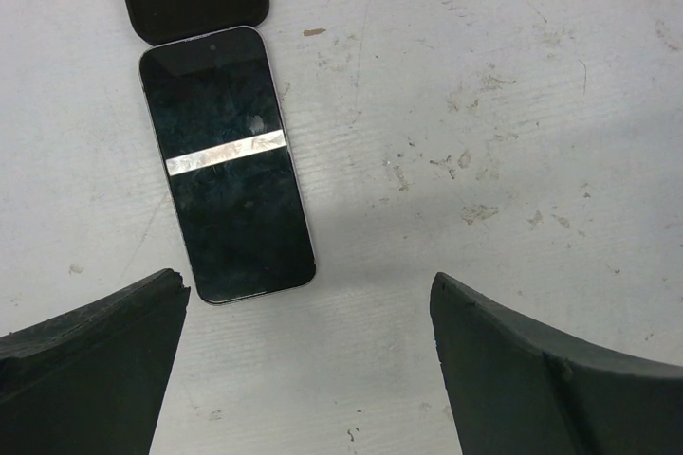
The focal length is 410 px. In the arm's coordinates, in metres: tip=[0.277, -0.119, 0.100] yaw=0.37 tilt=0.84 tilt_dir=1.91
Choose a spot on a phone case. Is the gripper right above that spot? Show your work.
Phone case: at (168, 21)
Where the gripper would land: (306, 254)
Offset right in the image ≈ -0.077 m
Offset up in the image ≈ 0.128 m
Image right, in the arm's axes = (cos(yaw), sin(yaw)) = (cos(0.37), sin(0.37)) = (0.932, 0.362)
Image up, in the arm's axes = (-sin(yaw), cos(yaw)) = (-0.362, 0.932)
Move = offset right * image right + offset up * image up = -0.077 * (0.932, 0.362) + 0.128 * (-0.362, 0.932) = (-0.118, 0.091) m
New position = tip + move = (0.277, -0.119) + (-0.118, 0.091) = (0.159, -0.028) m
Length of the move = sqrt((-0.118)^2 + 0.091^2) = 0.149 m
Lined up (within 0.02 m)? 0.149 >= 0.02, so no
